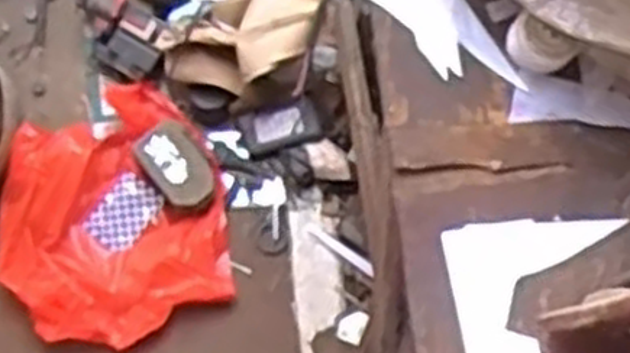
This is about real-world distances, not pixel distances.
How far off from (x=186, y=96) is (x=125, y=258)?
22.7cm

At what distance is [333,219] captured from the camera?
4.501 feet

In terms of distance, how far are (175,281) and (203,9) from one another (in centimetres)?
34.7

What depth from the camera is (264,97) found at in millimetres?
1313

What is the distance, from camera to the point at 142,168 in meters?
1.343

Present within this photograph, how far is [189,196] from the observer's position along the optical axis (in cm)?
130.8

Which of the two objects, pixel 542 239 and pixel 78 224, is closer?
pixel 542 239

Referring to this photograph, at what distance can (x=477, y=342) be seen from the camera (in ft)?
1.742

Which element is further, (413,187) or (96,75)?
(96,75)

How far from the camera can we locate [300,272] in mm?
1358

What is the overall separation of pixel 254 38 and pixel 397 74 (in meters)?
0.704

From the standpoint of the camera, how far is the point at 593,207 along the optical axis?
0.551 metres

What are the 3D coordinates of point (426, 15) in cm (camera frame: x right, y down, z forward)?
(6.1, -8.9, 56.5)

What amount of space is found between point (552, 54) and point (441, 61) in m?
0.059

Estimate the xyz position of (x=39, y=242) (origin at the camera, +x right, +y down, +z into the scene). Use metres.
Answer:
(-0.350, 0.084, 1.315)

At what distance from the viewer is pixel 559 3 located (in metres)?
0.498

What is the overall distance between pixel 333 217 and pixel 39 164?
15.21 inches

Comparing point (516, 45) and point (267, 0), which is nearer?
point (516, 45)

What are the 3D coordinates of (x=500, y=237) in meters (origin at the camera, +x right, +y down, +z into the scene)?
(0.096, 0.032, 0.544)

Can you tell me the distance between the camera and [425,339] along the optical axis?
1.751 ft

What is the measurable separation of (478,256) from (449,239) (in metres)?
0.017
